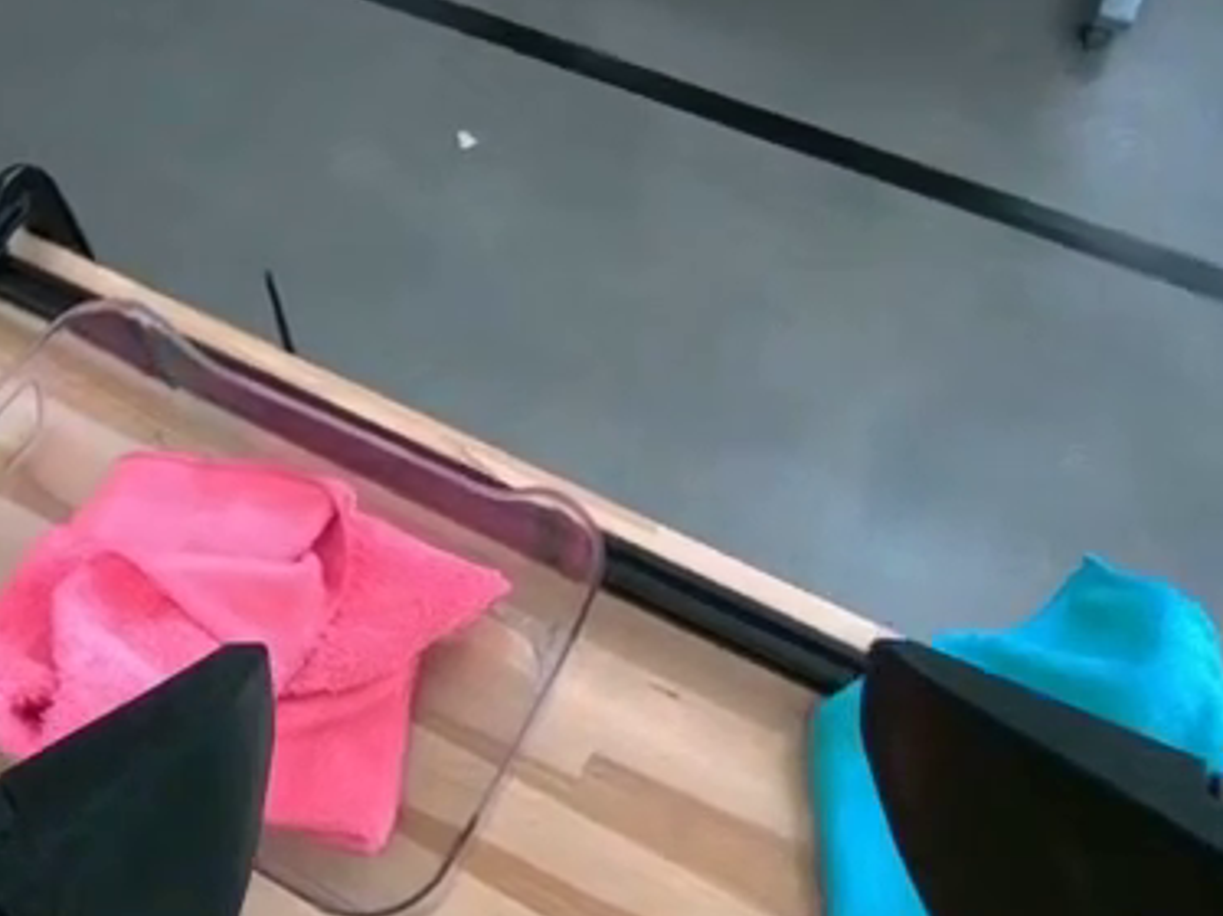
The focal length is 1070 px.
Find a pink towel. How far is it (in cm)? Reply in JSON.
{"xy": [217, 551], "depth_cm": 43.7}
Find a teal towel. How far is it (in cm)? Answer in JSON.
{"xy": [1119, 652], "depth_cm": 43.6}
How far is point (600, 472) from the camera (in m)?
1.534
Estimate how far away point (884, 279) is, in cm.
170.0
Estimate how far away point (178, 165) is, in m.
1.871
